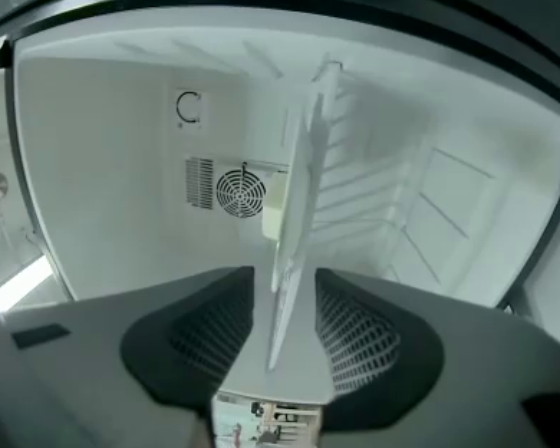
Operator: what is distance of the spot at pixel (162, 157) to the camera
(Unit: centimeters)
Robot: 31.6 cm.
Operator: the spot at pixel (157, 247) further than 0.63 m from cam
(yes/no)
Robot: No.
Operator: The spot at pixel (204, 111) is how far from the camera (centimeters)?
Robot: 27.3 cm.
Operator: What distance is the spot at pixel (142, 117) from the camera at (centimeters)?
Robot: 24.7 cm.
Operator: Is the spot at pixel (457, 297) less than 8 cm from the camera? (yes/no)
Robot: No.
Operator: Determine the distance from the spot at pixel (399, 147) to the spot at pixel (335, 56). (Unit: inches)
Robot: 9.4 in.
